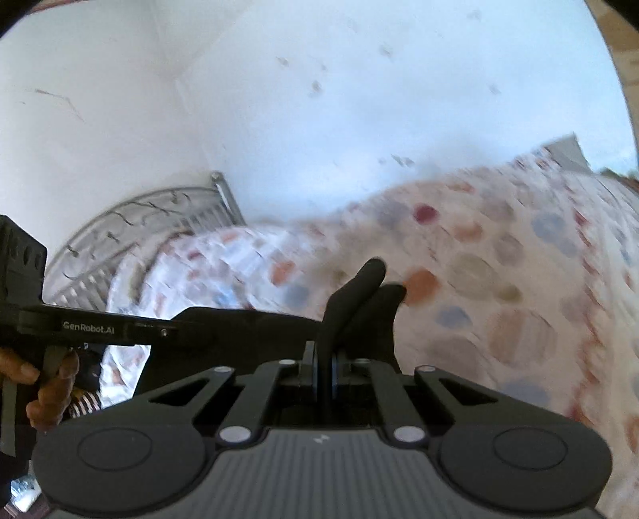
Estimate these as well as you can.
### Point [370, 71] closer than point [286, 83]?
Yes.

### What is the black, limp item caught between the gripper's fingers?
a piece of black fabric

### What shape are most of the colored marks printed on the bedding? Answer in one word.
round

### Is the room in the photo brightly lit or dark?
brightly lit

